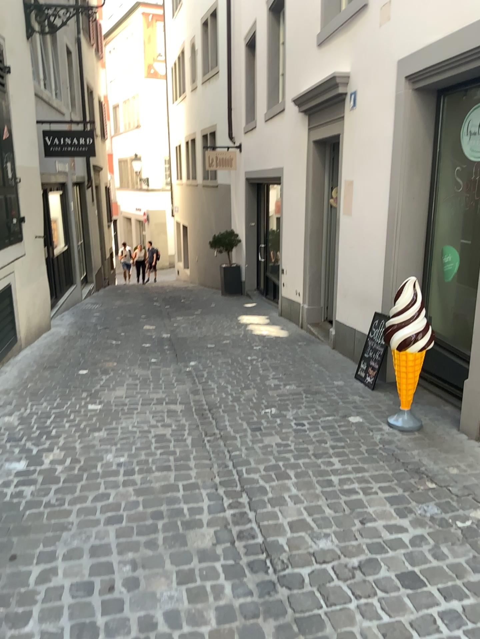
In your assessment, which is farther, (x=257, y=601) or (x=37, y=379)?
(x=37, y=379)

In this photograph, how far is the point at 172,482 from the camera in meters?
2.73

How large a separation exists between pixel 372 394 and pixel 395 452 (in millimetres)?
1096

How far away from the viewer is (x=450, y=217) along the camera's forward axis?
4164 millimetres

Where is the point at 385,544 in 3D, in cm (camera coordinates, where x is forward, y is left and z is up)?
(217, -59, -92)

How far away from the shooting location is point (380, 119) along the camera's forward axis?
438 centimetres

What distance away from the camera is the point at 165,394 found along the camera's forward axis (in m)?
4.23

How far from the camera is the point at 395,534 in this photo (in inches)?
87.8

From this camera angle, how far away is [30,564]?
2102mm

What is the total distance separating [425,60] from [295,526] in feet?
10.0

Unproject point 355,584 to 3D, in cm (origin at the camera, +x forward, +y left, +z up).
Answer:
(195, -42, -98)

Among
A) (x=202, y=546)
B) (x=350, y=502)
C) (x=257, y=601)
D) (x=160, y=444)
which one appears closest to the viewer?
(x=257, y=601)

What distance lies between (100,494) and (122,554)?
516mm

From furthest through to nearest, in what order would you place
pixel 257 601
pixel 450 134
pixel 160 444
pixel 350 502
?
pixel 450 134 > pixel 160 444 > pixel 350 502 > pixel 257 601

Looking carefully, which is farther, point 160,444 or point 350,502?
point 160,444

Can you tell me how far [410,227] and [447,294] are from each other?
2.01 ft

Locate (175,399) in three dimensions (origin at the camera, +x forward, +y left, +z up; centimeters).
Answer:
(411, 51, -63)

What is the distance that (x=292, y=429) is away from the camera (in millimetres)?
3428

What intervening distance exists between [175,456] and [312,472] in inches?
31.0

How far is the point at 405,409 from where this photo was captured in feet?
11.3

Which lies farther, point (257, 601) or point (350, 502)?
point (350, 502)

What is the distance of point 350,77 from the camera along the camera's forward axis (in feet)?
16.0

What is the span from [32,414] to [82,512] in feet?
4.84
